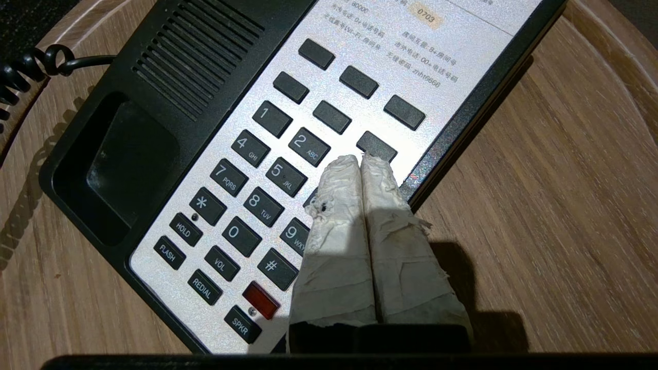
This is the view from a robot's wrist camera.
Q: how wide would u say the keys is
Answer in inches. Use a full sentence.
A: Edge to edge, the keys spans 0.4 in.
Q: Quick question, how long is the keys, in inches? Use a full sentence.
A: The maximum extent of the keys is roughly 0.6 in.
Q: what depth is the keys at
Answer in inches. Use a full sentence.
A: Along the camera's viewing axis, the keys is 5.3 in out.
